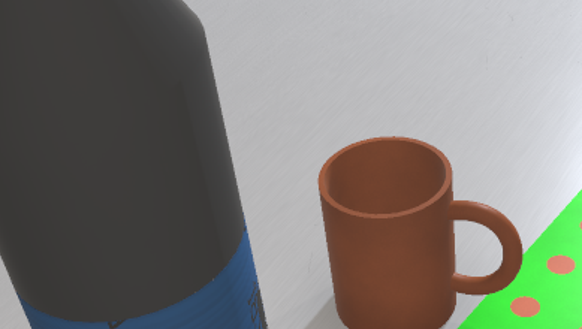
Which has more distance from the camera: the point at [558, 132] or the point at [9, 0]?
The point at [558, 132].
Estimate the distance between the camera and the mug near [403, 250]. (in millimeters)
482 millimetres.
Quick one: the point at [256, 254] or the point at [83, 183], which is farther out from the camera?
The point at [256, 254].
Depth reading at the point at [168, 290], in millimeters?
336 millimetres.
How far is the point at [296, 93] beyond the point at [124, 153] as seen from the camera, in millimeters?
430 millimetres.
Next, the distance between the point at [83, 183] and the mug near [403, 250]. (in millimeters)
216 millimetres.
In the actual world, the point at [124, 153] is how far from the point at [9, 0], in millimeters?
53 millimetres.
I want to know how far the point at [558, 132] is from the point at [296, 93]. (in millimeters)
192 millimetres.
